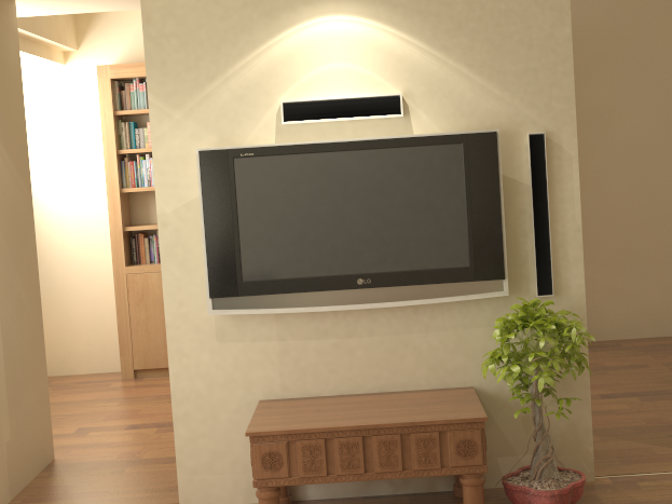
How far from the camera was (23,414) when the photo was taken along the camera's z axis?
16.8 ft

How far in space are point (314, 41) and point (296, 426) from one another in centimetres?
173

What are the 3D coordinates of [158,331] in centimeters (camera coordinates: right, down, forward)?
(-138, 62, 753)

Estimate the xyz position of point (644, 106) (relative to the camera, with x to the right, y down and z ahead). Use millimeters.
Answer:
(2470, -1165, 7544)

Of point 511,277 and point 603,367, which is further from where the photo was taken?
point 603,367

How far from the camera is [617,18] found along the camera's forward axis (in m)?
7.49

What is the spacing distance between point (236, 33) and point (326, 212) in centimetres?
92

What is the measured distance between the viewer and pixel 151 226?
7.48 meters

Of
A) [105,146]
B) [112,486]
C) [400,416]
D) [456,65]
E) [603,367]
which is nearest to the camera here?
[400,416]

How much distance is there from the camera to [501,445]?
4.53 meters

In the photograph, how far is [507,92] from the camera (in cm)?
438

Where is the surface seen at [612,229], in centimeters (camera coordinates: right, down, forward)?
(223, -18, 765)

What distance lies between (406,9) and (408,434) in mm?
1905

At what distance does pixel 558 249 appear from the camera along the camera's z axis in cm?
444

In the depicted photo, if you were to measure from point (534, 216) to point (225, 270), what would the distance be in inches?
56.6

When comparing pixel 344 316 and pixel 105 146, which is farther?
pixel 105 146

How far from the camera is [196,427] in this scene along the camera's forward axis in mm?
4568

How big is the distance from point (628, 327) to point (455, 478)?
3737 mm

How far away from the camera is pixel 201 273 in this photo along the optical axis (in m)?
4.50

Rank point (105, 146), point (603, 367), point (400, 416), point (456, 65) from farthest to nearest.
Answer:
point (105, 146)
point (603, 367)
point (456, 65)
point (400, 416)

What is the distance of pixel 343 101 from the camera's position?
14.3 feet

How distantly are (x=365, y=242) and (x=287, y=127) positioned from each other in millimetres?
643
